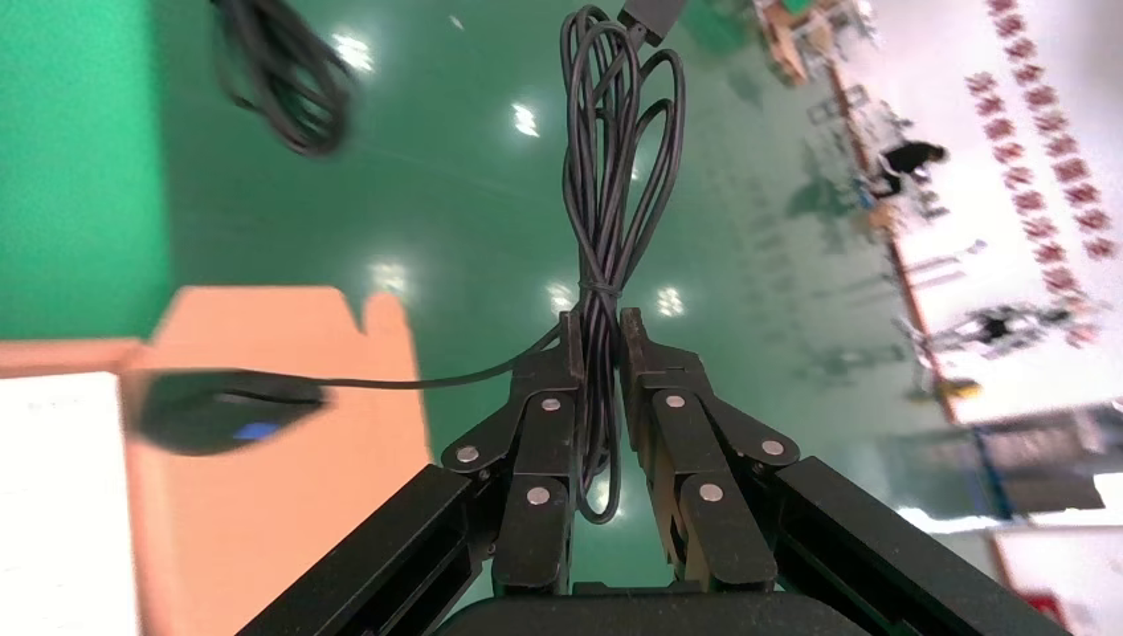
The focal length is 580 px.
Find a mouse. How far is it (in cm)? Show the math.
Location: (212, 411)
Endpoints: (231, 370), (231, 449)
Size in the image = 449 - 370 = 79 px
Actual size: about 6.6 cm
Distance = focal length * actual size / size in the image = 580 * 6.6 / 79 = 48.5 cm
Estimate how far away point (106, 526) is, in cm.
42.0
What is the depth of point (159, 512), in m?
0.436
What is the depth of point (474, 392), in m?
0.678
